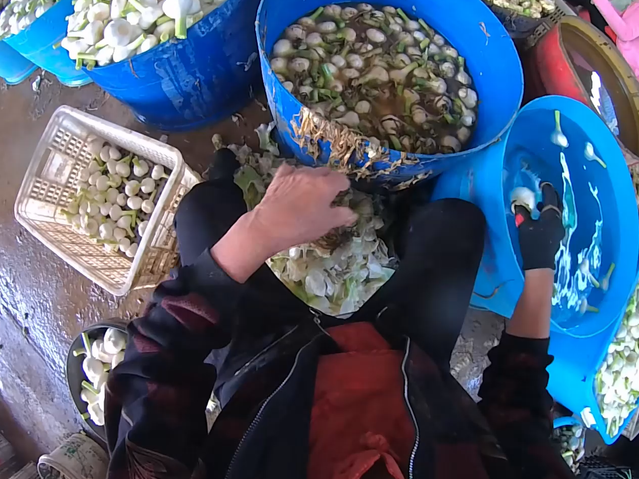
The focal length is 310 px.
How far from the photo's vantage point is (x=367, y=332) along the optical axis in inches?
17.58

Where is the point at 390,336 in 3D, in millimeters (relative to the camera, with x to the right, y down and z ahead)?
(105, 145, 444)

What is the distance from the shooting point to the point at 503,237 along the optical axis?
1.664ft

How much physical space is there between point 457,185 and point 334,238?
1.082 feet

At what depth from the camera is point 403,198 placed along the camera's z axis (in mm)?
951

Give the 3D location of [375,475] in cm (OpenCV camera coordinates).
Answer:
(4.2, 18.5, 19.0)

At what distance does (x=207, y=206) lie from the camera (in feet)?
1.495

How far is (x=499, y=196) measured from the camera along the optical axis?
50.4cm

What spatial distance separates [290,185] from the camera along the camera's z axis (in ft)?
1.055

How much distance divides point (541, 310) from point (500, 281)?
243mm

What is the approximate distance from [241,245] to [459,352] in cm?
94.6

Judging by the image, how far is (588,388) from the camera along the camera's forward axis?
0.557 m

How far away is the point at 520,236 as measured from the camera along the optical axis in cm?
37.8

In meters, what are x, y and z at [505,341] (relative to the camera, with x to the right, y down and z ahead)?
(0.267, 0.146, 0.373)

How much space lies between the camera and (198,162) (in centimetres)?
92.4

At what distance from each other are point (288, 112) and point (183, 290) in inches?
15.92
